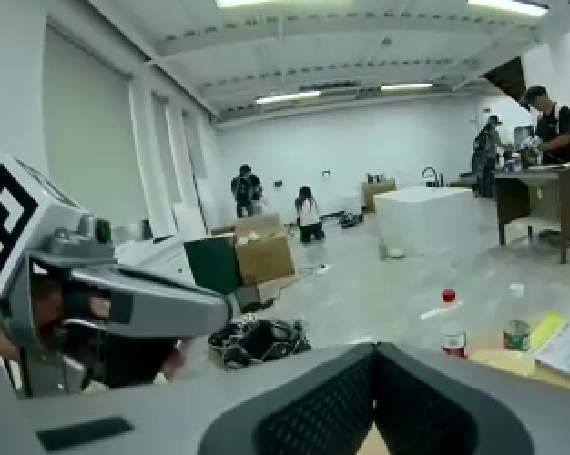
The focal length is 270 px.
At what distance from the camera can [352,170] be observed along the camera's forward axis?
15.929 ft

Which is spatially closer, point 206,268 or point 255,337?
point 255,337

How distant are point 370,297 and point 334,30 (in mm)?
3014

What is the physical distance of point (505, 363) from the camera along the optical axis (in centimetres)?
40.2

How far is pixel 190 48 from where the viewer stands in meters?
2.92

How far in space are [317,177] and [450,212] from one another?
288.8 centimetres

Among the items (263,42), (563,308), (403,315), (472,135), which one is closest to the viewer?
(563,308)

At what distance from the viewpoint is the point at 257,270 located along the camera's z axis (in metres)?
3.07

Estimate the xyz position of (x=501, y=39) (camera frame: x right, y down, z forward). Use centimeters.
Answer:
(344.2, -329.0, 305.9)

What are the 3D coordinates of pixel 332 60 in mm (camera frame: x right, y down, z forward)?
(642, -2756, 4086)

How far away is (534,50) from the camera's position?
2754mm

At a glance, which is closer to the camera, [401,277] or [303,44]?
[401,277]

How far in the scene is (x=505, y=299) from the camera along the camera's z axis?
1326 mm

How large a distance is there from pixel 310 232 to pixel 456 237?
7.911 ft

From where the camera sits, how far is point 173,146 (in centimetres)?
395.8

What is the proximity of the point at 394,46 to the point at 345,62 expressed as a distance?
91.5cm

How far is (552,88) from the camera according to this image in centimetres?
263.0

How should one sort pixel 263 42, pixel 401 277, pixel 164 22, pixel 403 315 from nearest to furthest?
1. pixel 403 315
2. pixel 401 277
3. pixel 164 22
4. pixel 263 42

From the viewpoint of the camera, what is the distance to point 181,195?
12.963 ft

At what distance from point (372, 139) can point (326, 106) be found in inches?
40.62

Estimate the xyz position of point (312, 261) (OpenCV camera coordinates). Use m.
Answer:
(0.319, 0.411, 3.373)

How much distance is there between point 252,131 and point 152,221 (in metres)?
2.68

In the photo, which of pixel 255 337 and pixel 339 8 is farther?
pixel 339 8
